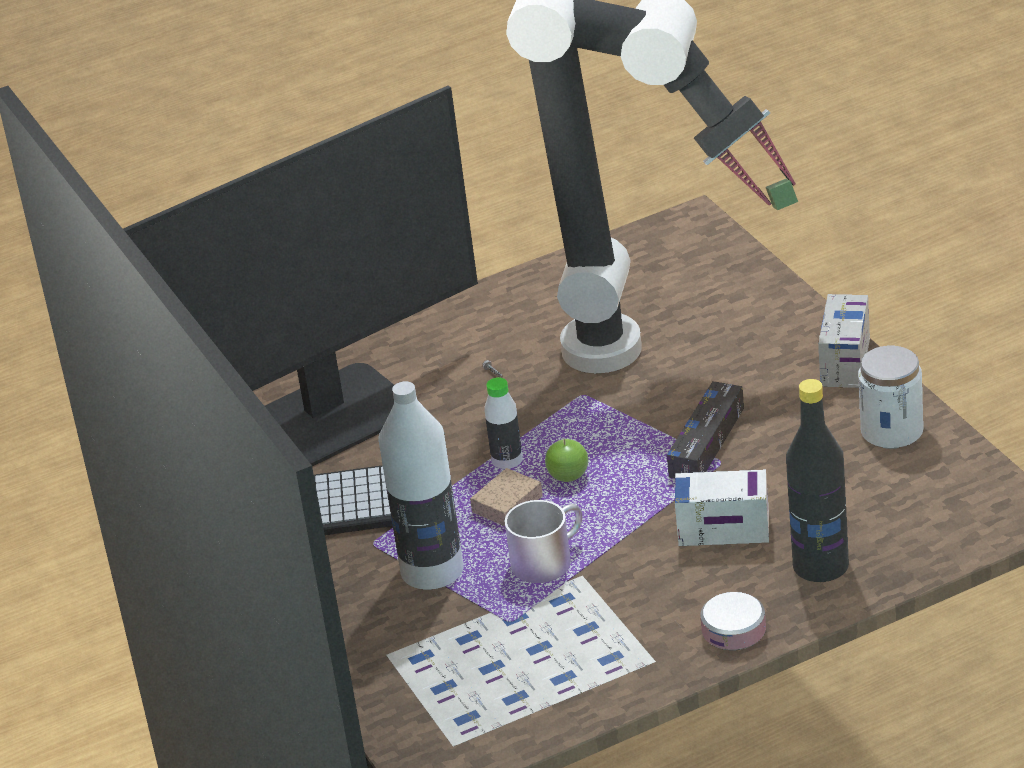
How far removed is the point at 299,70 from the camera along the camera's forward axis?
7073 millimetres

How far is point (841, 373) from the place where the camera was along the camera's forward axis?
4305mm

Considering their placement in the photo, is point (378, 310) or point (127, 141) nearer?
point (378, 310)

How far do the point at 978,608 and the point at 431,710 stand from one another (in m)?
1.689

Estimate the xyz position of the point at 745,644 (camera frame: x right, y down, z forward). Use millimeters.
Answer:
(306, 342, 3873)

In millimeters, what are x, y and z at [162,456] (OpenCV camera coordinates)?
(-467, 97, 3948)

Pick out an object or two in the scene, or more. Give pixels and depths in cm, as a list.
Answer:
- bottle (420, 493): 394.7 cm
- mug (540, 539): 398.7 cm

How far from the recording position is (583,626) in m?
3.952

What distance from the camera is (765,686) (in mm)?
5149

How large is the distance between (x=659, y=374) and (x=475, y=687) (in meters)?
0.714

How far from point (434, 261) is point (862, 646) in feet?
4.221

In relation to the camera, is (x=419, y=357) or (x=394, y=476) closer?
(x=394, y=476)

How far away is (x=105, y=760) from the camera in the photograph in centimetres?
517.5

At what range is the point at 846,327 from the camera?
169.45 inches

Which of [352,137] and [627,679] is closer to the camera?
[627,679]

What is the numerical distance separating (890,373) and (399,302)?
743mm

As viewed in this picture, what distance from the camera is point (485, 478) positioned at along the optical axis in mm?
4232

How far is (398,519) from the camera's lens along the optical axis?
13.087ft
